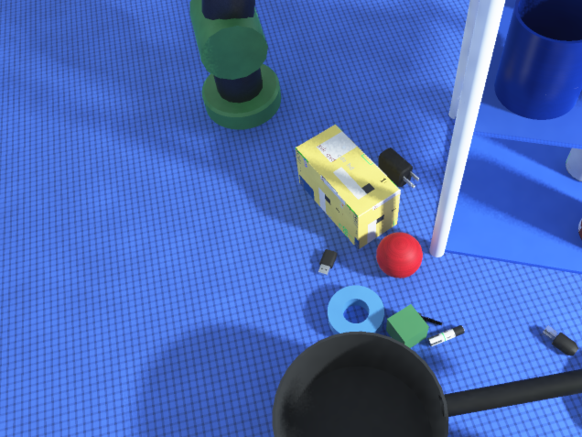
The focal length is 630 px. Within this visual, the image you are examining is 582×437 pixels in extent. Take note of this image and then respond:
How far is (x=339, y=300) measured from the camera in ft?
2.464

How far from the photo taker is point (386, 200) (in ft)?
2.475

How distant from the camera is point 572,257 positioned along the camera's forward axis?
768 mm

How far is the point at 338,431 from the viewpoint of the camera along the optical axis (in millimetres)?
684

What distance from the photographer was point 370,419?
2.257 ft

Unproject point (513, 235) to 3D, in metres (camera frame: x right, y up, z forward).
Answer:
(0.286, -0.022, 0.792)

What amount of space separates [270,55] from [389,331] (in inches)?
20.03

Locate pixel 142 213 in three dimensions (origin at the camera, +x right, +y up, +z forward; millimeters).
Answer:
(-204, 6, 869)

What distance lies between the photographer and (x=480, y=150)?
2.852ft

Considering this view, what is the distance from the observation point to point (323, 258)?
0.794m

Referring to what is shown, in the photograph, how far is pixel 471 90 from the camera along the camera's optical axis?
0.541m

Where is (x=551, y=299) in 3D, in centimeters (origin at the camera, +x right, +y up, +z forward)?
(31.6, -9.8, 74.8)

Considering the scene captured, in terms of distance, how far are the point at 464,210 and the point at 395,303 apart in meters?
0.163

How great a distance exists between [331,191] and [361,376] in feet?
0.735

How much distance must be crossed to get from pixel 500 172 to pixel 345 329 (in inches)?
12.44

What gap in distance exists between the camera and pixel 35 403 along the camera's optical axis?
73.7 centimetres

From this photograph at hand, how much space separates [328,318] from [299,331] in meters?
0.042
